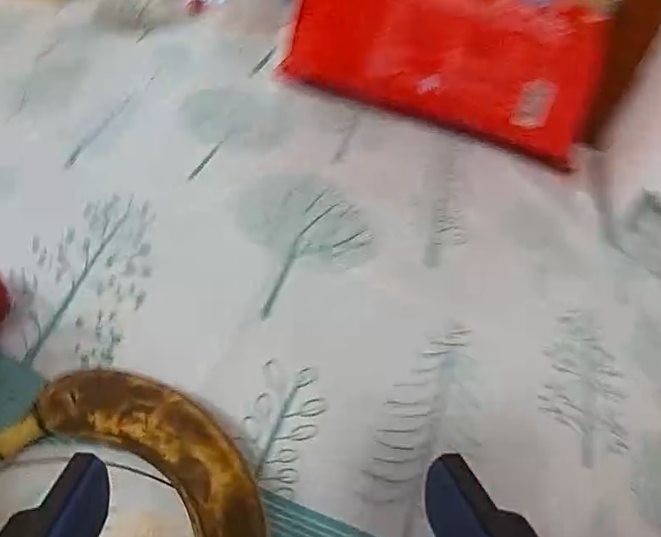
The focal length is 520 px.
> From this vantage point, how far off is the surface at (297,430)?
9.6 in.
> Say the depth of the surface at (604,195).
18.3 in.
> Tell me how far into the scene the surface at (103,474) sits, measured from the camera.
4.0 in.
> Find the distance between the surface at (168,479) and the camera.
8.2 in.
